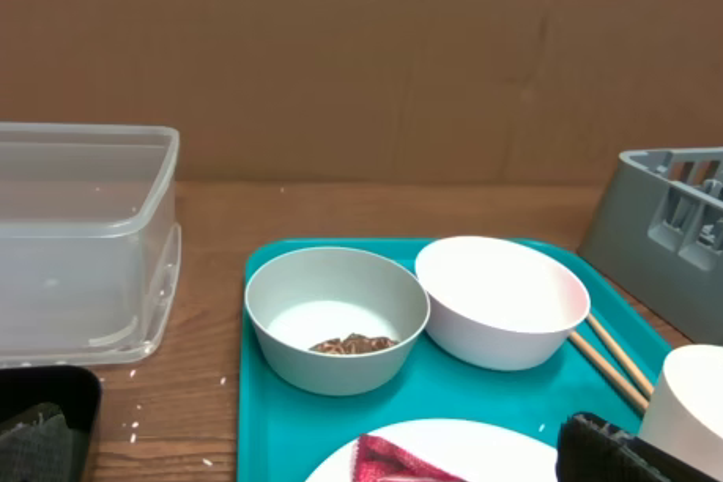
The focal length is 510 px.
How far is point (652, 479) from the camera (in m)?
0.070
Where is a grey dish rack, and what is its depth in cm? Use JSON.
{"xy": [701, 235], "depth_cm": 39.5}
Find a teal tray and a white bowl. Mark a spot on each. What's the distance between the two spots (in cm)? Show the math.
Teal tray: at (295, 424), depth ≈ 30.4 cm
White bowl: at (509, 298), depth ≈ 40.2 cm
Difference across the image ≈ 17.7 cm
Depth difference = 40.2 - 30.4 = 9.8 cm
Distance = sqrt(difference across the image^2 + depth difference^2) = sqrt(17.7^2 + 9.8^2) = 20.2 cm
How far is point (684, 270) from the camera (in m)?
0.403
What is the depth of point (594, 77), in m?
0.592
